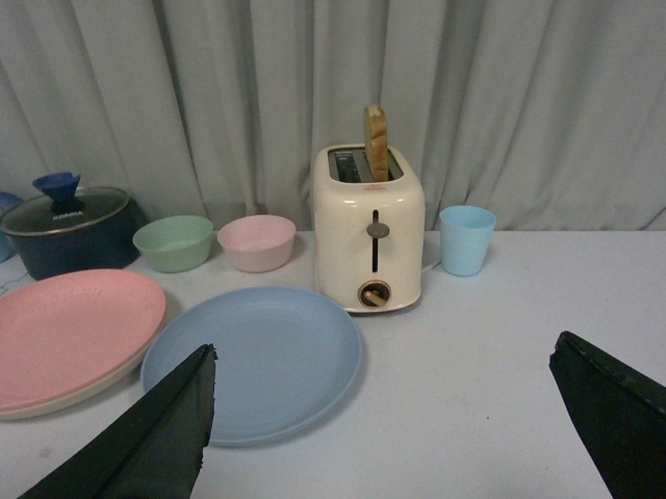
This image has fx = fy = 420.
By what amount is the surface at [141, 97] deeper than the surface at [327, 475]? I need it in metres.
Looks like 0.236 m.
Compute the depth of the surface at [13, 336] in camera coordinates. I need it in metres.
The surface at [13, 336] sits about 0.491 m away.
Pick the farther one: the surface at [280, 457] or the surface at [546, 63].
The surface at [546, 63] is the more distant one.
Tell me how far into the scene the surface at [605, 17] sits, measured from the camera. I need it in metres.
Approximately 0.518 m.
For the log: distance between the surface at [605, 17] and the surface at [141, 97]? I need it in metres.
I get 0.621 m.
